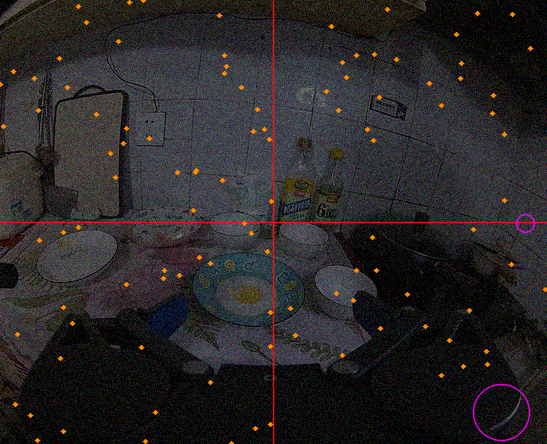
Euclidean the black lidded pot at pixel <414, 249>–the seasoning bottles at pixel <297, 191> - 12.5 inches
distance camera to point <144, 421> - 1.4 inches
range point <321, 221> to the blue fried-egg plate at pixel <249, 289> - 12.2 inches
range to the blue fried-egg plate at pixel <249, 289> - 18.5 inches
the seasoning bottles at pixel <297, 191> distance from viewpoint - 25.1 inches
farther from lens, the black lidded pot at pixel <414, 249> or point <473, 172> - Point <473, 172>
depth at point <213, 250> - 22.8 inches
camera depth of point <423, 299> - 22.5 inches
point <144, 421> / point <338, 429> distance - 1.5 inches
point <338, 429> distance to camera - 1.5 inches
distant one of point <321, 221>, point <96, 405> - Point <321, 221>
